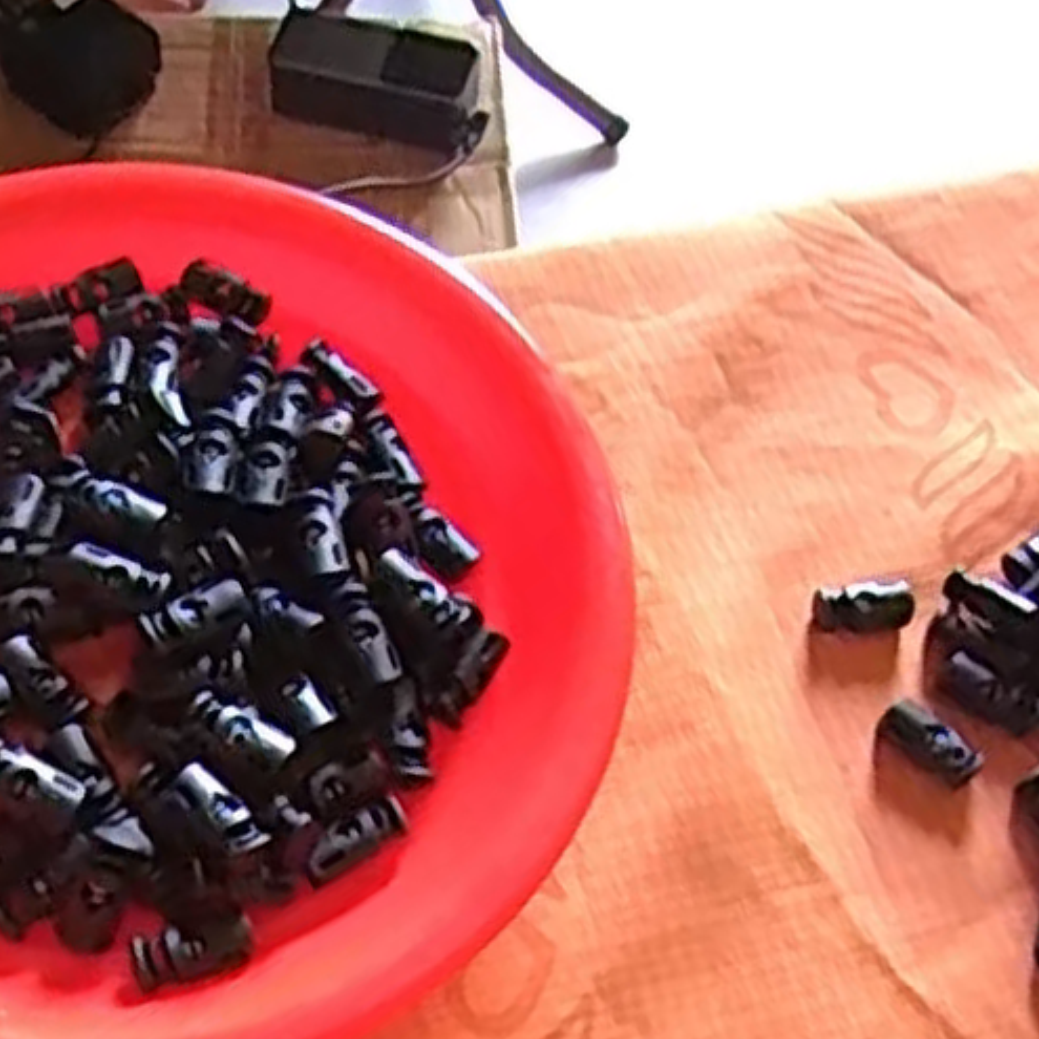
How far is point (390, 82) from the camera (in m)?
0.913
